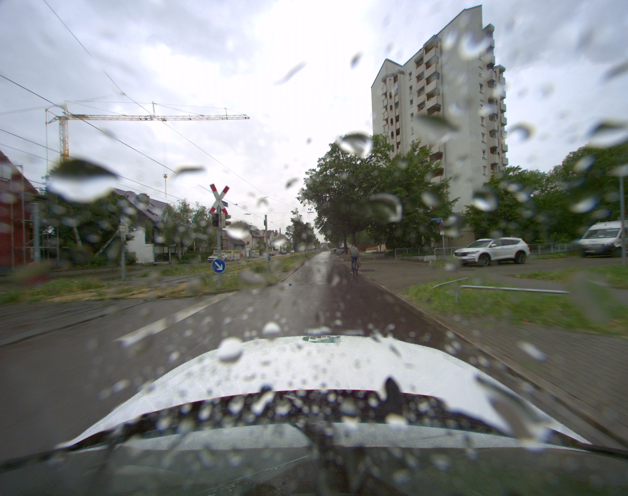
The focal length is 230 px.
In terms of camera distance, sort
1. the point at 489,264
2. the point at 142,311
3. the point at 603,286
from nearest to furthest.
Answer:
the point at 142,311 < the point at 603,286 < the point at 489,264

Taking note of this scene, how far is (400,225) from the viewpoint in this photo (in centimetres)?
2854

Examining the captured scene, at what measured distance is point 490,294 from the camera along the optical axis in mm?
5783

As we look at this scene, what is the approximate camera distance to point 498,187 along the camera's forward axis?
31.3 m

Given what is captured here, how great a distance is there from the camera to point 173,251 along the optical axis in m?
39.9

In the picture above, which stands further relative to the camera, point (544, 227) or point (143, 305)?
point (544, 227)

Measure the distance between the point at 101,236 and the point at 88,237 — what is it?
1.68 metres

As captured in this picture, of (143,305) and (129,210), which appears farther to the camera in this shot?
(129,210)

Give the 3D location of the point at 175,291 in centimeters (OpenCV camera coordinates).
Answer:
(-566, 175, 931)

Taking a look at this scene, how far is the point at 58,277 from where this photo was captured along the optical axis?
10.8m

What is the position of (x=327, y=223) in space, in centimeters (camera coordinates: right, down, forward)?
(139, -359, 3629)

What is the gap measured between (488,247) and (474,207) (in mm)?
23058

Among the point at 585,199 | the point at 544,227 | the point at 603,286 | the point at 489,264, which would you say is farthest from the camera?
the point at 544,227

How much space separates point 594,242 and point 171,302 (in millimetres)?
26591

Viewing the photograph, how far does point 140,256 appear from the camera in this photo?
1370 inches

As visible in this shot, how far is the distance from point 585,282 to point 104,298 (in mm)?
16151

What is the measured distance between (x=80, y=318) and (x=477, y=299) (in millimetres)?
9569

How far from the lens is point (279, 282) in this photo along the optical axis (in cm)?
1082

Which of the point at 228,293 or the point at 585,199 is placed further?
the point at 585,199

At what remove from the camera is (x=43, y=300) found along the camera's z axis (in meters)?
8.43

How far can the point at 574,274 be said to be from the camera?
837 cm

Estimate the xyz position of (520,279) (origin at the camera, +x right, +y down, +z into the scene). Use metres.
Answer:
(7.69, 1.23, 8.94)

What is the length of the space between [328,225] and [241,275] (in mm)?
32338
